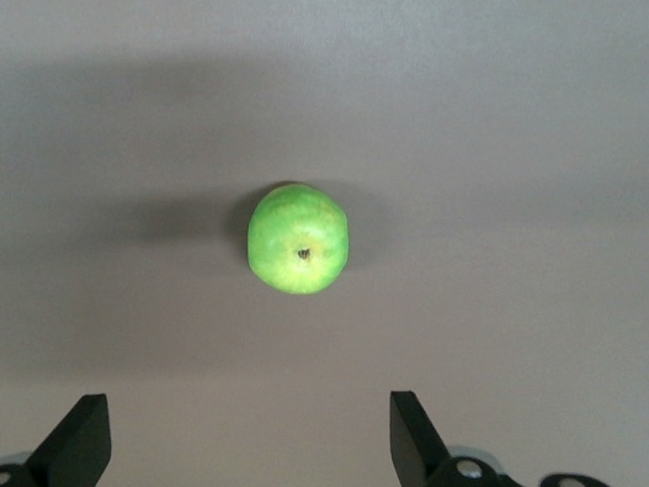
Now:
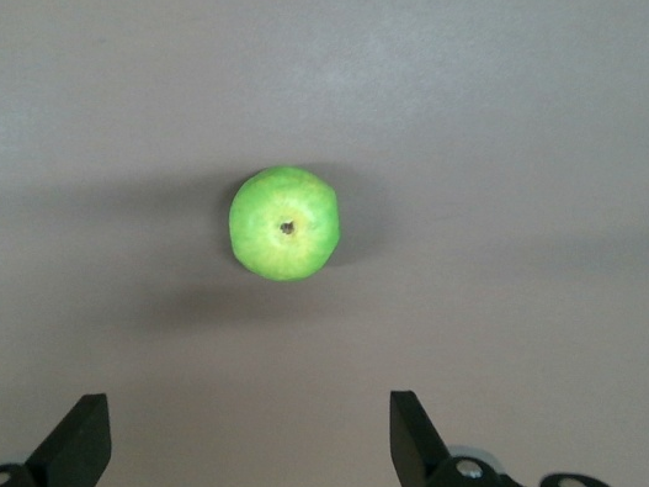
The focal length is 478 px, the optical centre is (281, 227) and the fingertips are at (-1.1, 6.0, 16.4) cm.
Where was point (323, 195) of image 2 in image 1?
[338, 225]
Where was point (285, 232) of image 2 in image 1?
[302, 257]
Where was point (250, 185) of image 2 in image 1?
[271, 210]
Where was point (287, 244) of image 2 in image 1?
[303, 268]
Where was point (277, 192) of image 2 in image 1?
[298, 222]
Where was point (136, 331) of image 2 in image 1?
[147, 329]
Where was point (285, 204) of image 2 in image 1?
[304, 233]
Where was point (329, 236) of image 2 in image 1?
[340, 261]
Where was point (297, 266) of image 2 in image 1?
[310, 287]
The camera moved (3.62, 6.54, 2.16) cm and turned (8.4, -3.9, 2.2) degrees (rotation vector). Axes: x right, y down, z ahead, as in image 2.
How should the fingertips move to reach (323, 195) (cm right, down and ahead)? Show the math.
Match in image 1: (338, 225)
Lens distortion: small
Without the rotation = (338, 225) rotated by (-8.4, 3.9, -2.2) degrees = (373, 293)
Disparity in y = 293 − 195 = 98 px
Pixels from centre = 293 − 227 = 66 px
Depth = (focal length × move down − pixels from centre × move ahead) / disparity = (478 × 6.54 − 66 × 2.16) / 98 = (3126.12 − 142.56) / 98 = 2983.56 / 98 = 30.4 cm
Right of the camera = (x − centre x) × depth / focal length = (323 − 281) × 30.4 / 478 = 2.7 cm
Down from the camera = (y − centre y) × depth / focal length = (195 − 227) × 30.4 / 478 = -2.0 cm
From the fingertips = (right, down, depth) − fingertips = (2.7, -2.0, 30.4) − (-1.1, 6.0, 16.4) = (3.8, -8.0, 14.0) cm
Between the fingers? no
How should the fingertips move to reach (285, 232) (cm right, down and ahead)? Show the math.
Match in image 1: (302, 257)
Lens distortion: small
Without the rotation = (302, 257) rotated by (-8.4, 3.9, -2.2) degrees = (338, 327)
Disparity in y = 327 − 232 = 95 px
Pixels from centre = 327 − 227 = 100 px
Depth = (focal length × move down − pixels from centre × move ahead) / disparity = (478 × 6.54 − 100 × 2.16) / 95 = (3126.12 − 216) / 95 = 2910.12 / 95 = 30.6 cm
Right of the camera = (x − centre x) × depth / focal length = (285 − 281) × 30.6 / 478 = 0.3 cm
Down from the camera = (y − centre y) × depth / focal length = (232 − 227) × 30.6 / 478 = 0.3 cm
From the fingertips = (right, down, depth) − fingertips = (0.3, 0.3, 30.6) − (-1.1, 6.0, 16.4) = (1.4, -5.7, 14.2) cm
Between the fingers? no
